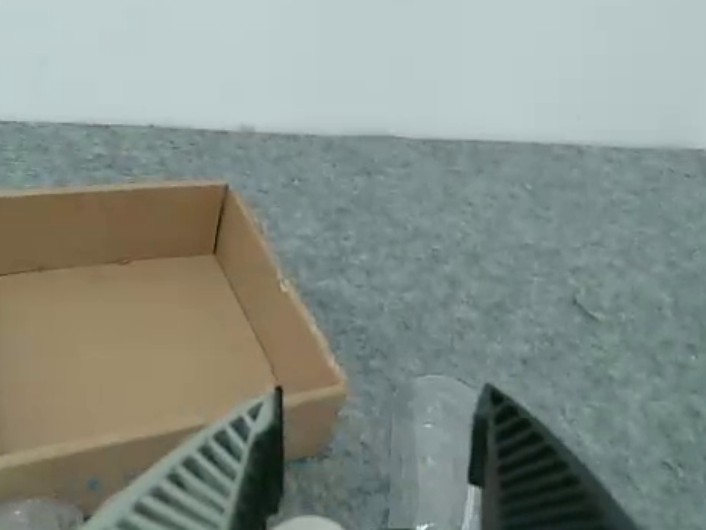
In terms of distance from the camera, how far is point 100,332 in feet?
1.485

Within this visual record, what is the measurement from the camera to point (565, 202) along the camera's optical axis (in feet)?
2.341

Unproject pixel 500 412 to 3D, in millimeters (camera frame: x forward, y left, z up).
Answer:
(120, -26, -26)

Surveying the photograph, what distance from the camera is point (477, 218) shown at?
65.7cm

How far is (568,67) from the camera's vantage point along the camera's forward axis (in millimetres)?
734

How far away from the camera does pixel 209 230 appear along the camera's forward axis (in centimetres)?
50.7

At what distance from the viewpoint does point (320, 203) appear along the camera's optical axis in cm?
61.1

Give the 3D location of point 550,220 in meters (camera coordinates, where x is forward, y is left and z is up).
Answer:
(0.685, -0.198, 0.045)

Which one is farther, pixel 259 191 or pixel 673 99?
pixel 673 99

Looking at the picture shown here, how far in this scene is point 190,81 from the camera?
60.4 cm

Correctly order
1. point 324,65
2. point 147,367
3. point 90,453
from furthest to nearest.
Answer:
point 324,65 → point 147,367 → point 90,453

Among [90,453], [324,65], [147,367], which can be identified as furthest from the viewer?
[324,65]

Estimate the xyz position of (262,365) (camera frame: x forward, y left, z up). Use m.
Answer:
(0.461, 0.061, -0.068)

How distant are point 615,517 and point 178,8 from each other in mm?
549

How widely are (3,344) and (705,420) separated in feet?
1.691

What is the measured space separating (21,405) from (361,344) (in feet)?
0.748

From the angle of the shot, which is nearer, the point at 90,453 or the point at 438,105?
the point at 90,453

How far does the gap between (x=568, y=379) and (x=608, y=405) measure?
35 mm

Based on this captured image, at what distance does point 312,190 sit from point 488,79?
0.230 metres

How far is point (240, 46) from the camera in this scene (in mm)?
595

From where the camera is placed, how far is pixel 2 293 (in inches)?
17.95

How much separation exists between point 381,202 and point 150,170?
0.670 ft
